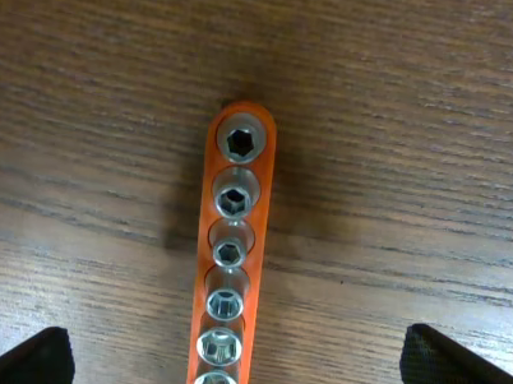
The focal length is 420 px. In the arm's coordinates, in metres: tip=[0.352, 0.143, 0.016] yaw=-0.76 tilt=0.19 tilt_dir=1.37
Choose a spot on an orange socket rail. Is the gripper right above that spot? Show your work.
Orange socket rail: at (240, 147)
Going straight down, the gripper lands at: (239, 328)
Error right in the picture ≈ -0.001 m
Error up in the picture ≈ 0.045 m
Picture right, in the arm's axes = (cos(yaw), sin(yaw)) = (cos(-0.76), sin(-0.76)) = (0.725, -0.689)
Picture up, in the arm's axes = (-sin(yaw), cos(yaw)) = (0.689, 0.725)
Move = error right * picture right + error up * picture up = -0.001 * (0.725, -0.689) + 0.045 * (0.689, 0.725) = (0.030, 0.033) m
Target = tip + move = (0.352, 0.143) + (0.030, 0.033) = (0.382, 0.176) m
Length of the move = sqrt(0.030^2 + 0.033^2) = 0.045 m
Lined up (within 0.02 m)? 0.045 >= 0.02, so no
